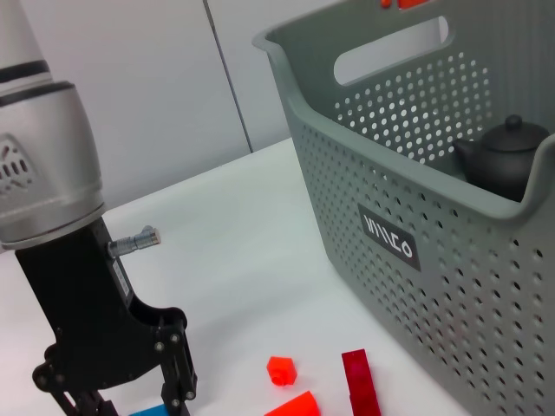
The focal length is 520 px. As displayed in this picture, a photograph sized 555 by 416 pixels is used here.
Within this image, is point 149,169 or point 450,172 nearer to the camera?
point 450,172

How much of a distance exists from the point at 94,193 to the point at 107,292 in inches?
2.13

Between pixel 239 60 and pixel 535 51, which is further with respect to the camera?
pixel 239 60

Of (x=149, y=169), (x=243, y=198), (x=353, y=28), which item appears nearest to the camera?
(x=353, y=28)

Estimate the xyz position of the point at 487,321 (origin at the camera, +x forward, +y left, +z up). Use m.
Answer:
(0.229, -0.088, -0.047)

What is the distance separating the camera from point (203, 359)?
390mm

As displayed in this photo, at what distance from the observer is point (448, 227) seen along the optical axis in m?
0.222

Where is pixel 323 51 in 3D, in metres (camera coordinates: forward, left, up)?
(0.409, -0.032, 0.124)

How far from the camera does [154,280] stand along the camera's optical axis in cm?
50.0

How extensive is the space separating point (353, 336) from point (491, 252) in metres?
0.181

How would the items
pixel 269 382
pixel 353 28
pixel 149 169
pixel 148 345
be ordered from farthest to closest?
pixel 149 169
pixel 353 28
pixel 269 382
pixel 148 345

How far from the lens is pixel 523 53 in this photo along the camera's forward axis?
17.92 inches

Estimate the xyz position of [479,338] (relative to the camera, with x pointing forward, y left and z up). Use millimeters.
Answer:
(243, -90, -58)

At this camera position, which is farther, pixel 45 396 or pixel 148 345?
pixel 45 396

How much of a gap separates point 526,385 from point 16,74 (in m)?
0.271

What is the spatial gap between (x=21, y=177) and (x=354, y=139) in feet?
0.542

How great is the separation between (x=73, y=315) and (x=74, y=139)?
0.315 ft

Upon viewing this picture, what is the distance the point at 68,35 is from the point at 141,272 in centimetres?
28.9

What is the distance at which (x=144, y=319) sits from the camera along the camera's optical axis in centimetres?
31.0

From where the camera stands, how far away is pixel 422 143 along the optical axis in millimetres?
475

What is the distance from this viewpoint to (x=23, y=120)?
25.3 cm

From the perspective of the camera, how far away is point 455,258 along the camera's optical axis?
230 mm

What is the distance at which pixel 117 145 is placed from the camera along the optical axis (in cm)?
66.4
